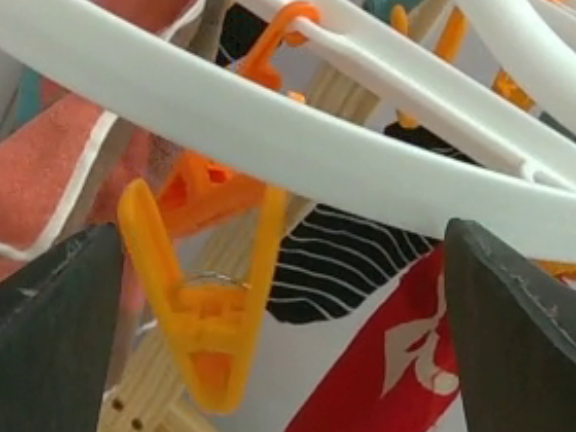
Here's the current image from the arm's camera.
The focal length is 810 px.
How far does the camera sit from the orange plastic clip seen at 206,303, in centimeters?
17.7cm
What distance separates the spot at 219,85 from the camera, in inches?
5.5in
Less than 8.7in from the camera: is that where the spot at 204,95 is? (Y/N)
Y
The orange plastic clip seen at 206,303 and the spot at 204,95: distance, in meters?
0.055m
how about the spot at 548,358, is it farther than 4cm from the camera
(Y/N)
Y
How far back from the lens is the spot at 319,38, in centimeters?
17.7cm
